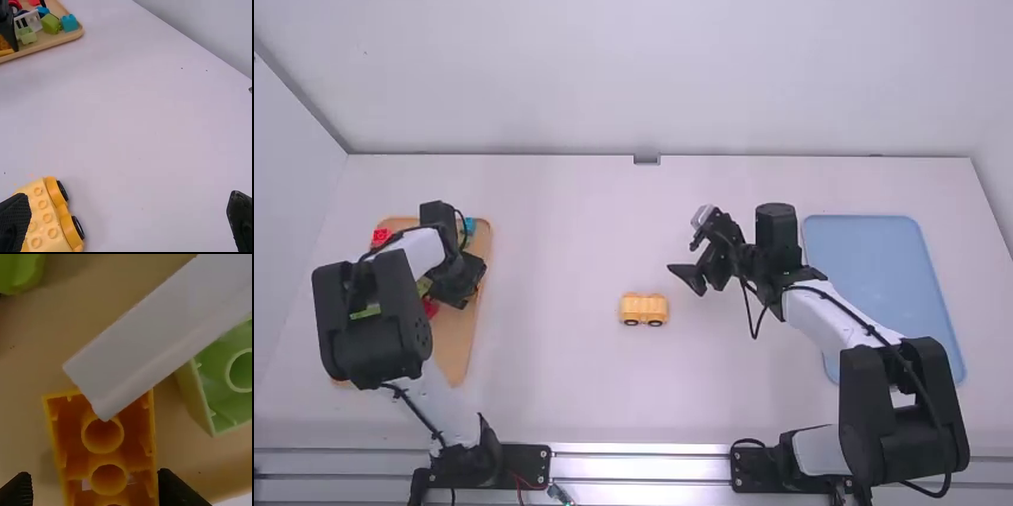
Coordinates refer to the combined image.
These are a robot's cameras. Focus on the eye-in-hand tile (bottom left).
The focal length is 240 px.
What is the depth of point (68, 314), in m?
0.086
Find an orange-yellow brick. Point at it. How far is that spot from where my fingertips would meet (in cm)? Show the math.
Where the fingertips would meet: pixel (94, 484), depth ≈ 9.5 cm
Orange-yellow brick: pixel (108, 481), depth ≈ 8.3 cm
Ahead = object depth - fingertip depth = 8.3 - 9.5 = -1.2 cm
Right of the fingertips ≈ 0.5 cm
Down from the fingertips ≈ -0.5 cm
Distance = √(ahead² + right² + down²) = √((-1.2)² + 0.5² + (-0.5)²) = 1.4 cm
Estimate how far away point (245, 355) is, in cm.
7.4
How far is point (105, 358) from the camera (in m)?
0.051
